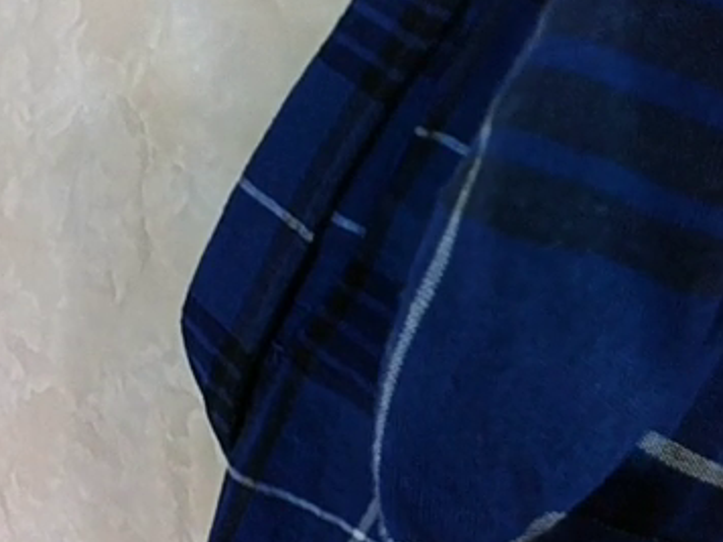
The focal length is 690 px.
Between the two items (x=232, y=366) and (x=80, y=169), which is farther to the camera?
(x=80, y=169)

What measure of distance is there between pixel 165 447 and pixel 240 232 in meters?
0.10

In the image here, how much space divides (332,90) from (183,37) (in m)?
0.07

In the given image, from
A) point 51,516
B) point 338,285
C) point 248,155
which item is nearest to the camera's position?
point 338,285

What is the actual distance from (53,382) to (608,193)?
0.829ft

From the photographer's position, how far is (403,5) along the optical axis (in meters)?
0.18

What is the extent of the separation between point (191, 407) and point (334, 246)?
0.305 feet

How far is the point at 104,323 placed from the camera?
25.8cm

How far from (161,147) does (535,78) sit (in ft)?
0.54

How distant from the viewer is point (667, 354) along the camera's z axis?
0.11 m

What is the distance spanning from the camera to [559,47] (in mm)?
103

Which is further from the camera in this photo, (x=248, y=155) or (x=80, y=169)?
(x=80, y=169)

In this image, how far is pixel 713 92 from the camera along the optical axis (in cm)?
10.3

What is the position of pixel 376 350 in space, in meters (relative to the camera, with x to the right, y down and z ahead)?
(0.004, 0.022, 0.196)

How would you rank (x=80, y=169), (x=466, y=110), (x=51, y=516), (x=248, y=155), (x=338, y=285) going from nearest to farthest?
(x=466, y=110)
(x=338, y=285)
(x=248, y=155)
(x=80, y=169)
(x=51, y=516)

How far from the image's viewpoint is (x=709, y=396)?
0.373ft

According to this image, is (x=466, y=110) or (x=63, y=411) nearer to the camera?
(x=466, y=110)

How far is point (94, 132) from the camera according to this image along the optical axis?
250 mm

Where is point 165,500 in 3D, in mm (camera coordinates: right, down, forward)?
(-79, 91, 258)

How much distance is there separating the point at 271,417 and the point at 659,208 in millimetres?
139

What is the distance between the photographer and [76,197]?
0.26 metres

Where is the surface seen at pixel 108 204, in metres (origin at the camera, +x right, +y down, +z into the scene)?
(-0.096, -0.023, 0.250)

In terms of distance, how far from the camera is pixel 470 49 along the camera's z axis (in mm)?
168
